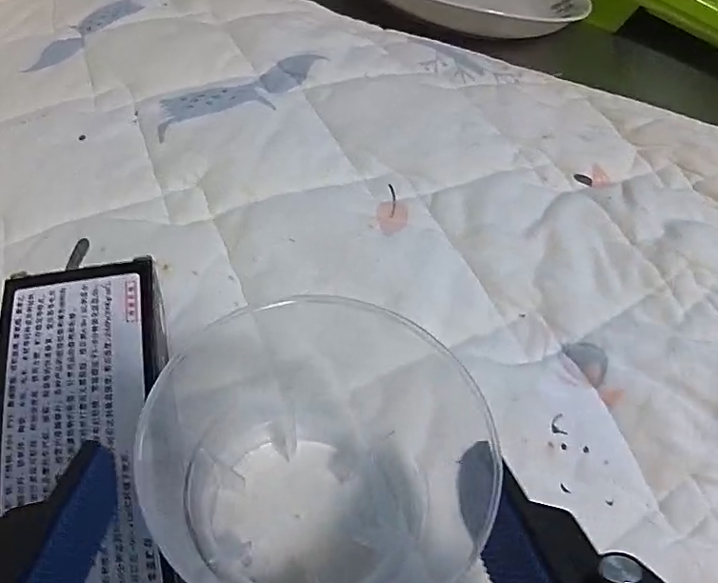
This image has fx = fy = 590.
<question>Quick one: how much further out is the quilted cloth @ column 285, row 141 than the black printed box @ column 69, row 382 in cm? Number only.</question>
<answer>9.8</answer>
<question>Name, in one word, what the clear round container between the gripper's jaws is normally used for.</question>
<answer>Holding</answer>
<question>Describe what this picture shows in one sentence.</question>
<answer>A clear plastic cup sits between blue-and-black gripper jaws beside a dark-edged box covered in printed text, on a white quilted cloth with animal and fruit-like patterns.</answer>
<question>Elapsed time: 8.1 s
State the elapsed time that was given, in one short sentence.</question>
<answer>The elapsed time is 8.1 s.</answer>
<question>How far apart are the spot at pixel column 428, row 240 and the black printed box @ column 69, row 382 in real space, point to point in cm? Number only.</question>
<answer>12.6</answer>
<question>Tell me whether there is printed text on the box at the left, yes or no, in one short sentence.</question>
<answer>Yes, the box has printed text on it.</answer>
